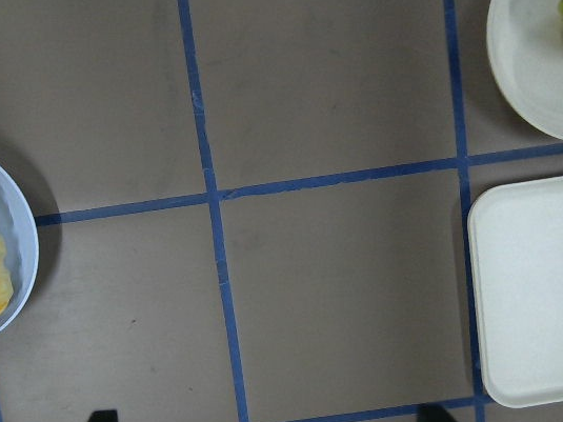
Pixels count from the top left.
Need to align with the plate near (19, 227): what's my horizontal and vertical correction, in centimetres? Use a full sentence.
Before approaching the plate near (19, 227), the arm must first move 21.1 cm to the left and 3.7 cm up.

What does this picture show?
It shows a gray surface marked with blue lines, with two partly visible round dishes and a white rectangular tray at its edges.

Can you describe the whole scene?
A gray-brown surface is divided into sections by blue lines, and the middle of it is empty. A pale round dish with something yellow on it is cut off at the left edge, and another round white dish with a bit of yellow-green is cut off at the top right. A plain white rectangular tray with rounded corners sits at the lower right.

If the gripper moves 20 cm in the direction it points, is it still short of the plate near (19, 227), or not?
Yes

